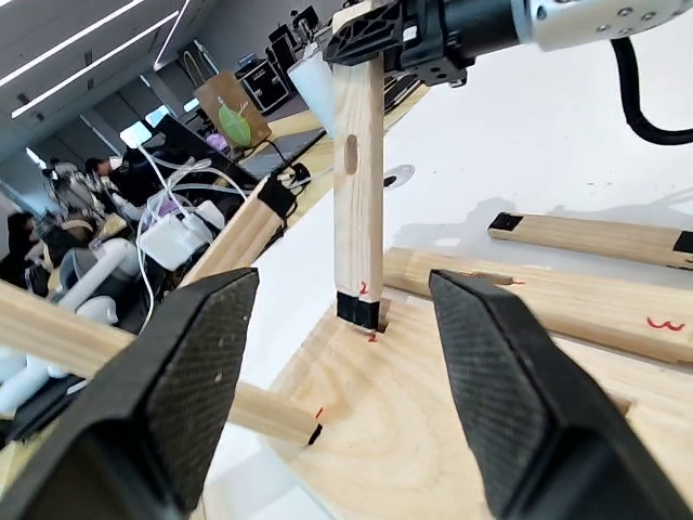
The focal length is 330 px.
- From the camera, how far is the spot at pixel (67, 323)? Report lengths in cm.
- 14.4 centimeters.
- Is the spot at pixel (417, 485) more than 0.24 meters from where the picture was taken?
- Nope.
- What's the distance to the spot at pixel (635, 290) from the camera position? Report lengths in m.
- 0.188 meters.
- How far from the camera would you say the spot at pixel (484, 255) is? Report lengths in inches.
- 11.5 inches.
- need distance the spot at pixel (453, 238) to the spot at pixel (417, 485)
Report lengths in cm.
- 22.5 centimeters.
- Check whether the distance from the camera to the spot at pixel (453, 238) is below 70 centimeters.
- Yep.
